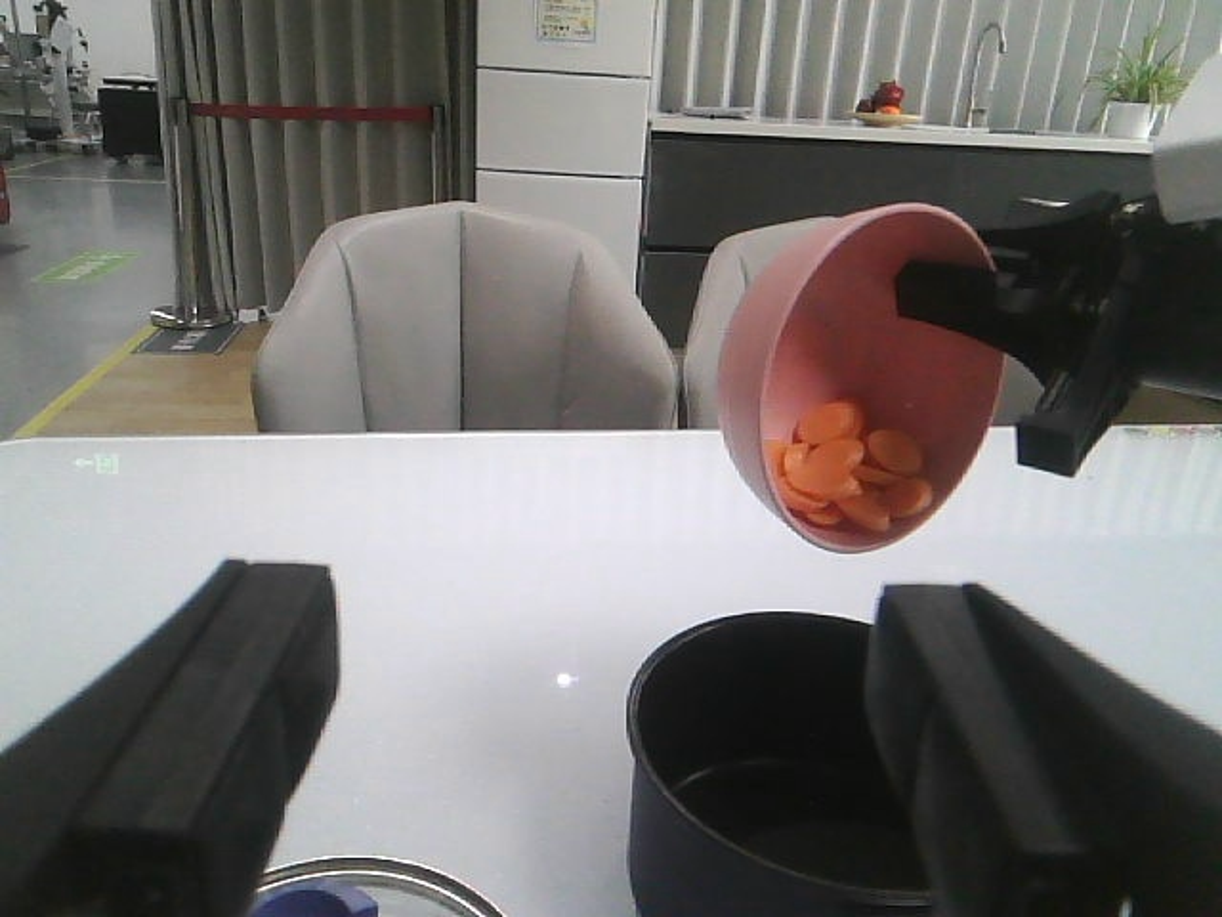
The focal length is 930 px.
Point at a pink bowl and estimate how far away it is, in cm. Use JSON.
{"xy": [816, 333], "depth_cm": 38.7}
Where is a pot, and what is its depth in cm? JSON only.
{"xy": [766, 807], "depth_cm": 45.9}
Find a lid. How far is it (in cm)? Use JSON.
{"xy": [333, 887], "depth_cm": 33.7}
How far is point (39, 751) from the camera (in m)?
0.08
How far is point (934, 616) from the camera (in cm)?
10.2
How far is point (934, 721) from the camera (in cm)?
9.2
